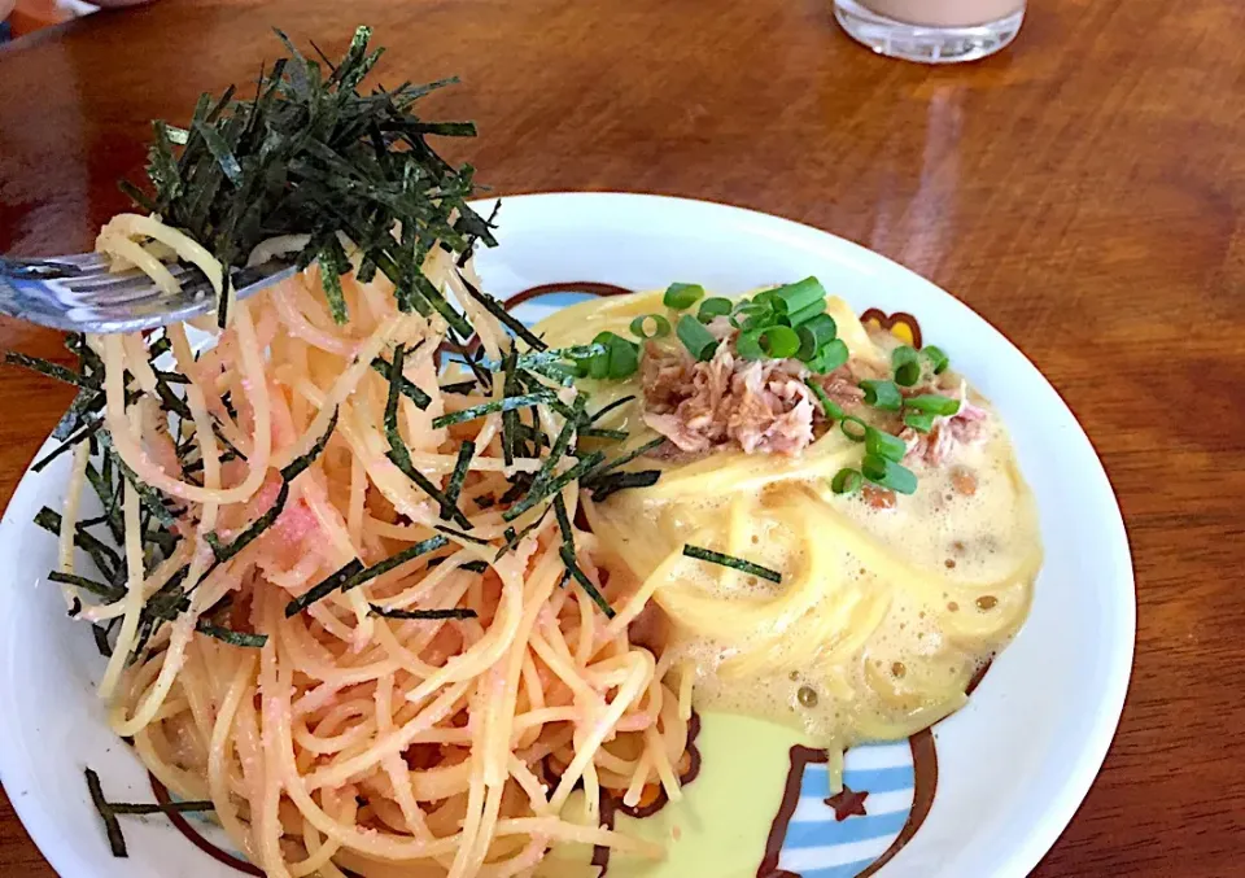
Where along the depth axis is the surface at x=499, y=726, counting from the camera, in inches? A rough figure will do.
12 inches.
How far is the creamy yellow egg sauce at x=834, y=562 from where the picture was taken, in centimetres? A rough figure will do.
35 centimetres.
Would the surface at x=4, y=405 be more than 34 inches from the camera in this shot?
No.
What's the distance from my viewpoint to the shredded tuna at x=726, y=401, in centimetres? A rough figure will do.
35 centimetres.
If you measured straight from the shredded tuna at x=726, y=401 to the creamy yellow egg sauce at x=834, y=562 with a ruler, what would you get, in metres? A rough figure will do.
0.04 metres.
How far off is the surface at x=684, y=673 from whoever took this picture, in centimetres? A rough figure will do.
34 centimetres.
